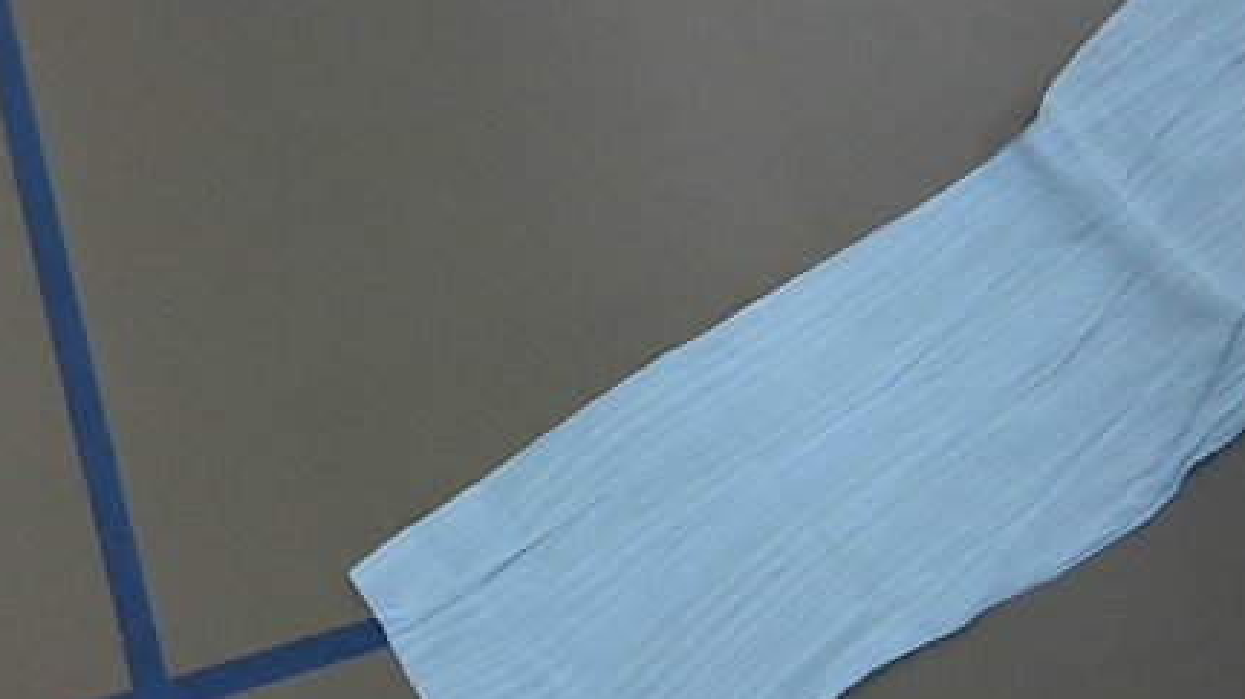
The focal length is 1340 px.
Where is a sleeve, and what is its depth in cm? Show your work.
Location: (1240, 206)
Edges: (884, 227), (1123, 532)
Span in pixels = √((1123 - 884)² + (532 - 227)²) = 387 px
True span ≈ 13.2 cm
Depth = focal length · true span / span in pixels = 1340 · 13.2 / 387 = 45.7 cm
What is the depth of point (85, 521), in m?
0.403
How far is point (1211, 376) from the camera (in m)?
0.476
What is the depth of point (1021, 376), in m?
0.464
